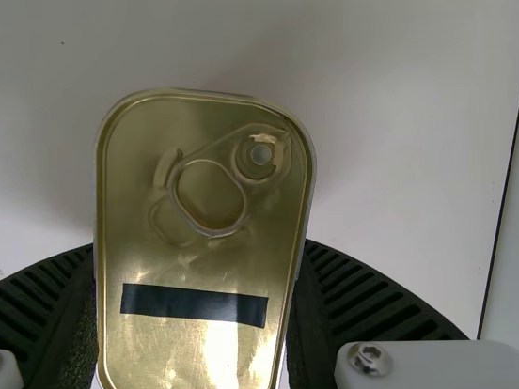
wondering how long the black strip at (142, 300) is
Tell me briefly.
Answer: Along its longest axis, the black strip at (142, 300) measures 37 millimetres.
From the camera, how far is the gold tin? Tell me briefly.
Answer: The gold tin sits 88 millimetres from the camera.
